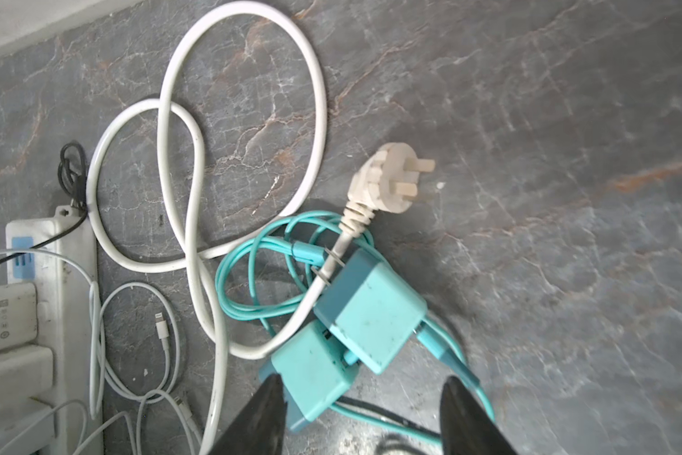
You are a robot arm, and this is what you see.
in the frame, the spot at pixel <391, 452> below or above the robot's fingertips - below
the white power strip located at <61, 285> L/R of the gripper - left
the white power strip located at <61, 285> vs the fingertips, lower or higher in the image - higher
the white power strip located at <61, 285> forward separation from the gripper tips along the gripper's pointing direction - 14.2 cm
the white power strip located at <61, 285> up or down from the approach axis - down
